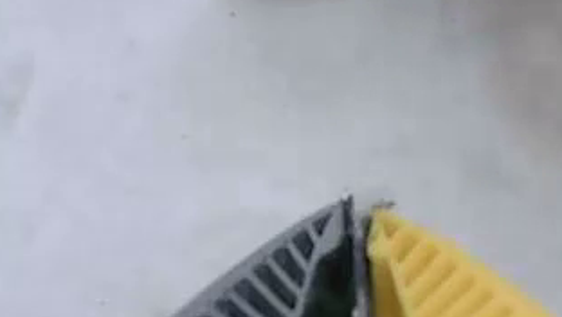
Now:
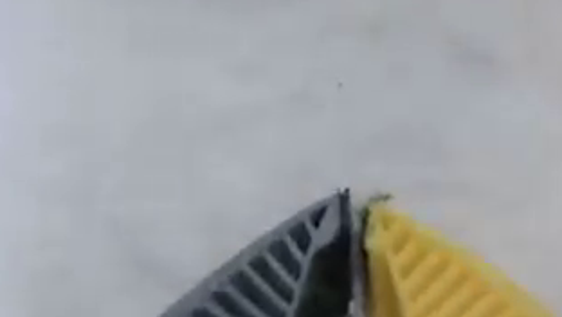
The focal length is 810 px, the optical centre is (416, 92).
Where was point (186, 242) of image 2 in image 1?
out of view
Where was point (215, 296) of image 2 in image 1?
on the gripper
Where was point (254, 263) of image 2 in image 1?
on the gripper
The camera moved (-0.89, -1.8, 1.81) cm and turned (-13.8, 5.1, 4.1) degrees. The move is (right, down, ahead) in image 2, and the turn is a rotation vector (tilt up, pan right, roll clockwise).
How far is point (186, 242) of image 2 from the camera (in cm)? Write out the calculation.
Match in image 1: out of view, so can't triangulate
Depth ~ 18.2 cm
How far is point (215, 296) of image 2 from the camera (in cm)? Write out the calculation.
Match in image 1: it moves with the camera, so can't triangulate
Depth ~ 10.9 cm
